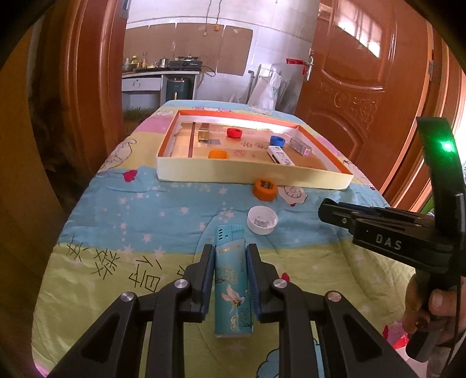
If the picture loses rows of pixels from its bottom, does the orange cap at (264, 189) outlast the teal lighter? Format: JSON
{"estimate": "yes"}
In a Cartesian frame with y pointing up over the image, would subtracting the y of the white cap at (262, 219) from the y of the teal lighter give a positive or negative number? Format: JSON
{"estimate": "negative"}
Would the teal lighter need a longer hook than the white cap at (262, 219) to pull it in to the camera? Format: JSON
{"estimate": "no"}
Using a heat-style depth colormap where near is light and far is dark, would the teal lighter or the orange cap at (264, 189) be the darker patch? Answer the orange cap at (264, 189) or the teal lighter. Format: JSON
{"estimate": "the orange cap"}
